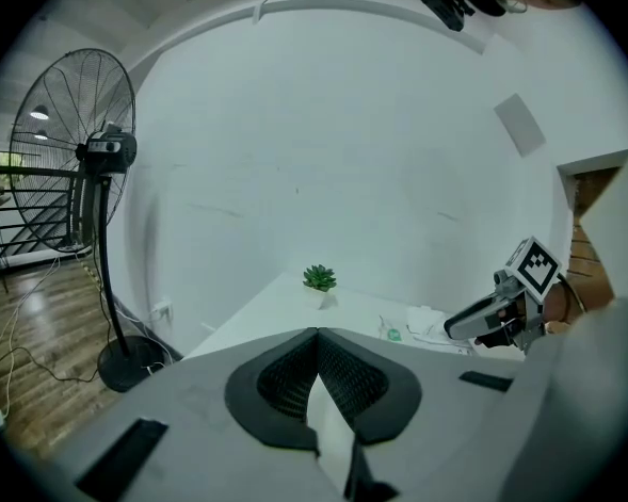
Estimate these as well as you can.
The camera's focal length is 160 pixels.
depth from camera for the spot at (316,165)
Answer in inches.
Looks like 17.3 in.

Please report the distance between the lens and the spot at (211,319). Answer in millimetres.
555 mm, roughly.

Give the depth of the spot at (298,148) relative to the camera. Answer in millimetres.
440 mm from the camera.

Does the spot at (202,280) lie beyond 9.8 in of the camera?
yes

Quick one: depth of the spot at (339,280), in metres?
I'd estimate 0.473 m.

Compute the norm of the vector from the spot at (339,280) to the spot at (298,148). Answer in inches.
About 16.6 in apart.

